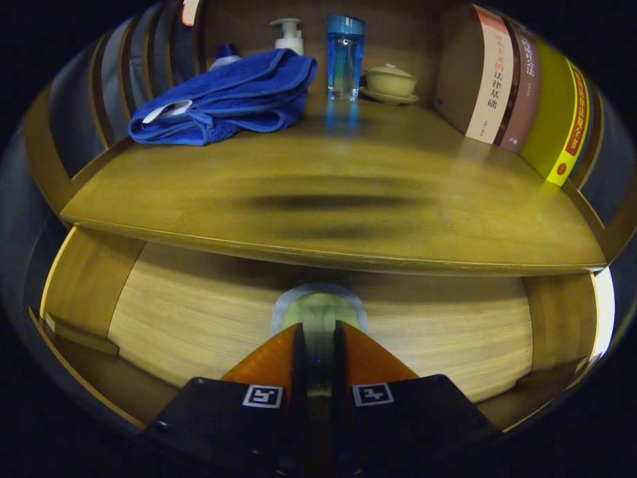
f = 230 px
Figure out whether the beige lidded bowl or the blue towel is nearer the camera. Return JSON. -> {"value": "blue towel"}
